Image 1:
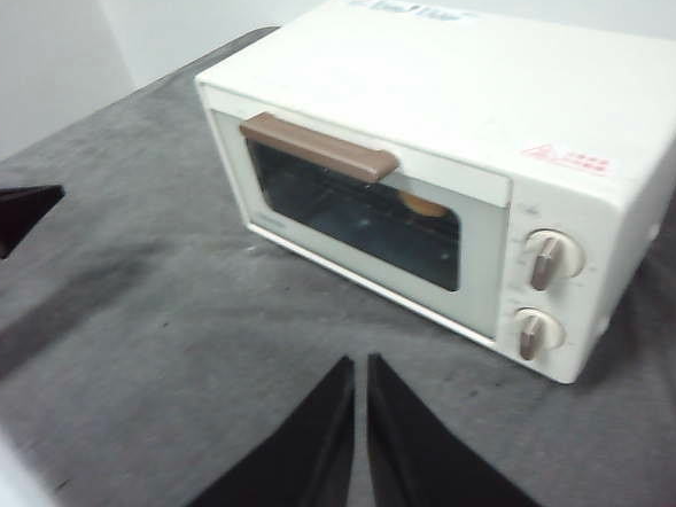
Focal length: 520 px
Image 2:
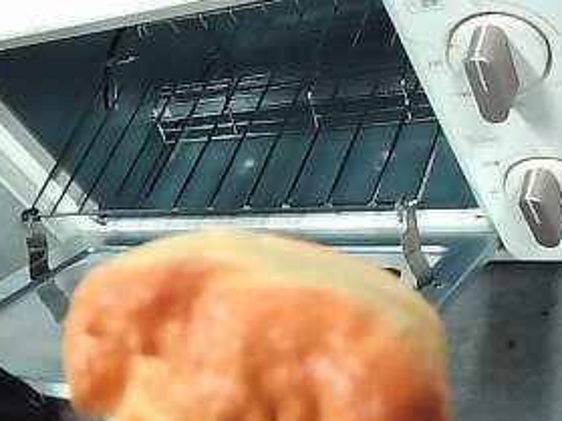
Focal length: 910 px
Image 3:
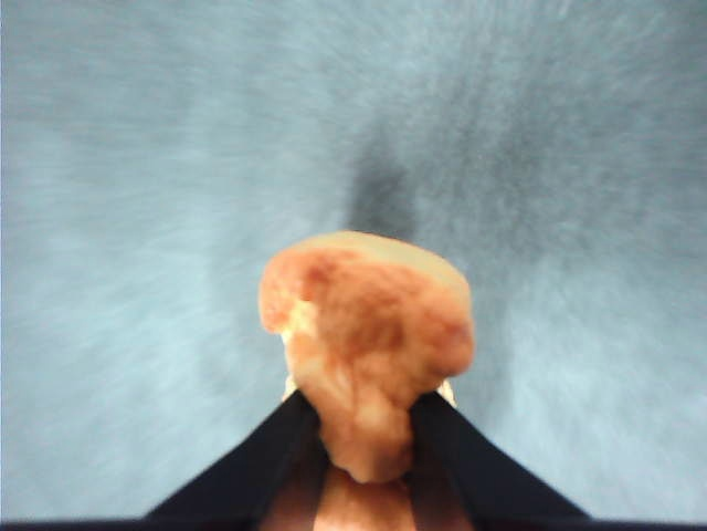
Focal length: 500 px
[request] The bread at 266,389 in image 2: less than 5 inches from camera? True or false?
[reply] True.
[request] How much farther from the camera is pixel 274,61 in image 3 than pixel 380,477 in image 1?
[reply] 1.9 inches.
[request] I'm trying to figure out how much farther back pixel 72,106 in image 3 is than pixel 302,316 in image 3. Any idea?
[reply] 2.7 inches.
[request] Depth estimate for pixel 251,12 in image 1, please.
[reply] 43.4 inches.
